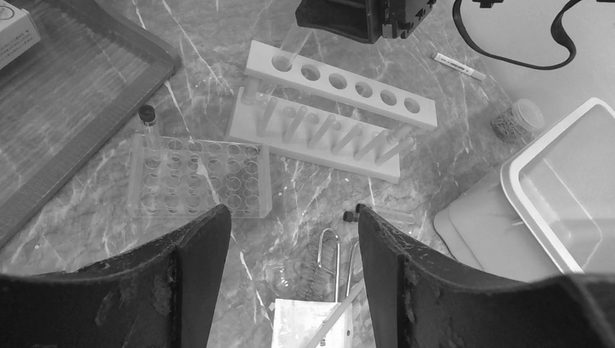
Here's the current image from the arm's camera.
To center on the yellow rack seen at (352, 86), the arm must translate right.
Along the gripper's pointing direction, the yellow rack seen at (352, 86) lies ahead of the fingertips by 8.5 inches.
